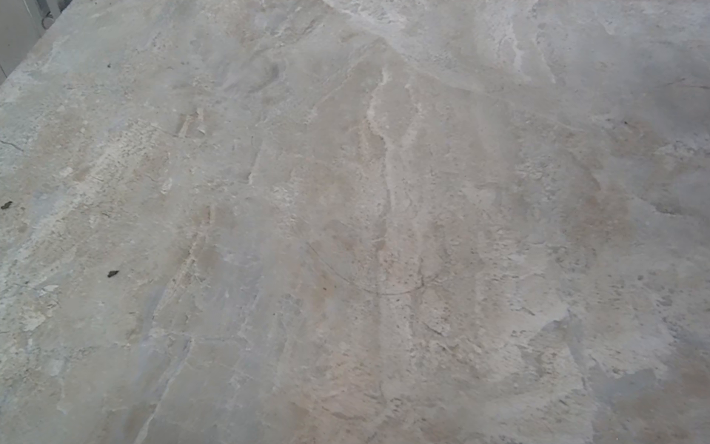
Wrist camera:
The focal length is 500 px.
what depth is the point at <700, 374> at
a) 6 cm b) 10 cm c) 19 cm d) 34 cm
c
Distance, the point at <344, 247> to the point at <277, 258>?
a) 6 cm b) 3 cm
b
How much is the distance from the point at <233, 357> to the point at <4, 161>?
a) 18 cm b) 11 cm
a
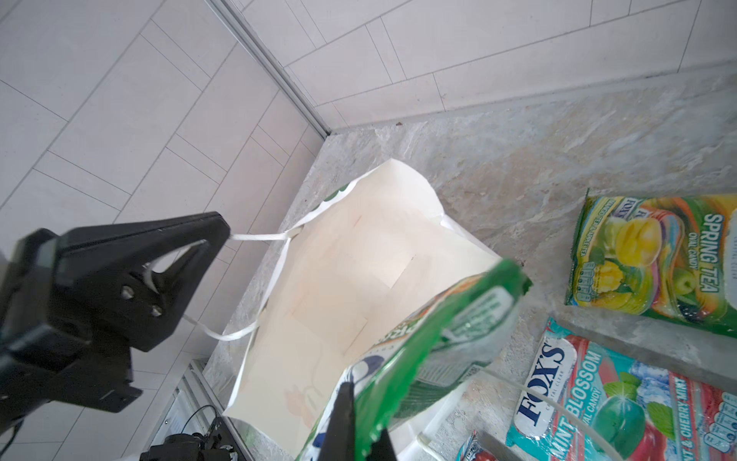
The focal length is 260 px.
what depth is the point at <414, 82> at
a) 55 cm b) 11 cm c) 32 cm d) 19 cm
a
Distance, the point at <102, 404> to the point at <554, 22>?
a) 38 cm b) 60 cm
b
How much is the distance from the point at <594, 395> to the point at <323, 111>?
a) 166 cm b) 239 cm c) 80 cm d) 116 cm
c
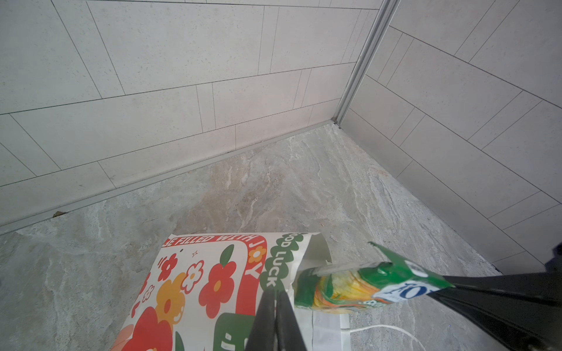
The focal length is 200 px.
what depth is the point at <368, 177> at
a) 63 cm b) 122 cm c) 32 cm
a
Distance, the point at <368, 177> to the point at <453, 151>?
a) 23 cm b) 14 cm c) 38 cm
a
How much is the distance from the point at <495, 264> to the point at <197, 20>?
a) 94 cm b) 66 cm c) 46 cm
a
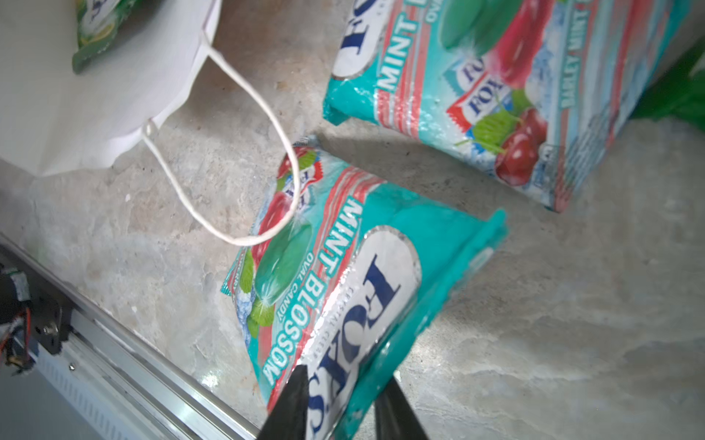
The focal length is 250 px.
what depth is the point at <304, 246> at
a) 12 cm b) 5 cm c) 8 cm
a
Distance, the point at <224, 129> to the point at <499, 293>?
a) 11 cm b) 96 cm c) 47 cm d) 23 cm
d
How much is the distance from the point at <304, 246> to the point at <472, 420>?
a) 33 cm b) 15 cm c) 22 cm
b
